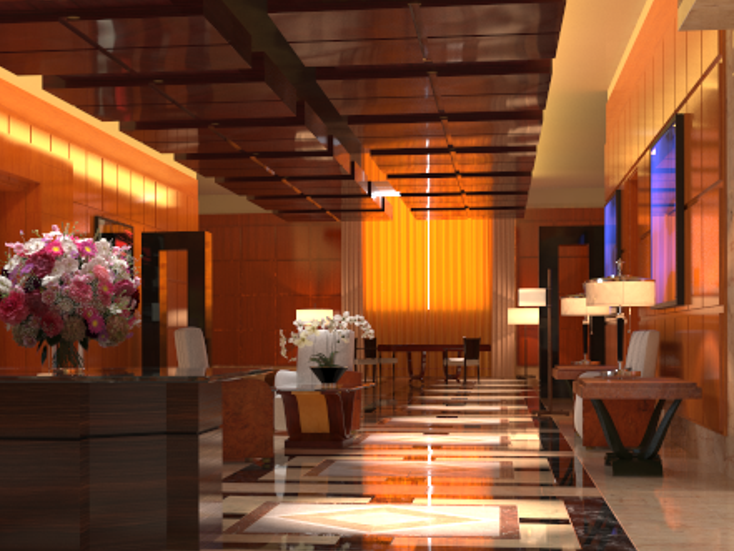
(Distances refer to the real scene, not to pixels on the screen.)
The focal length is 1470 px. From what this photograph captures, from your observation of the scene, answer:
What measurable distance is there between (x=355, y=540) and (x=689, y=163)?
5.57 meters

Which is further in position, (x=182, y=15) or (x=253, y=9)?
(x=253, y=9)

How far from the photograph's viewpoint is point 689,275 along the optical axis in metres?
11.1

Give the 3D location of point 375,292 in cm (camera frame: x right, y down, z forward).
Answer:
(18, 38, 3340)

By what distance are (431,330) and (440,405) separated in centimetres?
1384

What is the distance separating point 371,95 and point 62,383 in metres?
9.29

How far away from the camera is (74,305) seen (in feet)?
20.2

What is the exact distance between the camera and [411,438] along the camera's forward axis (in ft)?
42.6

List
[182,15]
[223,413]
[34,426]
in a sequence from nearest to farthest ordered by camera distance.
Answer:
[34,426], [223,413], [182,15]

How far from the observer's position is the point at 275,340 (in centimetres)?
3362

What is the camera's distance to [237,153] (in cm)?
1972

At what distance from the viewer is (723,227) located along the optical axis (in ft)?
31.4

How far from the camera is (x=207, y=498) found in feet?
20.6

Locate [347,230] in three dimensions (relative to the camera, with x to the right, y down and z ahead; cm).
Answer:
(-46, -101, 3336)

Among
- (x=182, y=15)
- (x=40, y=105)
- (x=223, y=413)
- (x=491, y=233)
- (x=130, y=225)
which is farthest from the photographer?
(x=491, y=233)

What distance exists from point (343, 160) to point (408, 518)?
13938 mm

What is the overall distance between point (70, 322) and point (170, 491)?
849 millimetres

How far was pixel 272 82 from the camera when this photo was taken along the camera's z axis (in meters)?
14.3

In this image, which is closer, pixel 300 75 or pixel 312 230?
pixel 300 75

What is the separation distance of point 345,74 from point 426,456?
14.2ft

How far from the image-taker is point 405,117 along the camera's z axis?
54.6 feet

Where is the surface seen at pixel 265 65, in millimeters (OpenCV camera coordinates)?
(-960, -1969, 13915)
